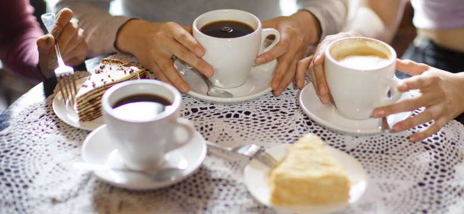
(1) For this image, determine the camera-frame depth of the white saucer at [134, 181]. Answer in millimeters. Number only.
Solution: 626
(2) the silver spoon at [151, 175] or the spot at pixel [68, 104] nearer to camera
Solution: silver spoon at [151, 175]
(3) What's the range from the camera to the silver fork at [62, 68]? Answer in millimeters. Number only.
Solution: 800
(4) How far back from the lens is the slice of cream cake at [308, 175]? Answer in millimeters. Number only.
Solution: 594
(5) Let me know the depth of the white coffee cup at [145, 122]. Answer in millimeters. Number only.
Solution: 592
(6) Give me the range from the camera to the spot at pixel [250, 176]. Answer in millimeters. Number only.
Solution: 627
